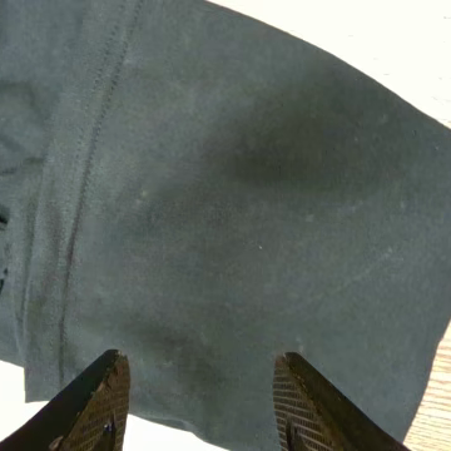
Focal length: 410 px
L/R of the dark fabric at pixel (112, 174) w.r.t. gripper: Left.
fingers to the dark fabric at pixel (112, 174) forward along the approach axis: 4.6 inches.
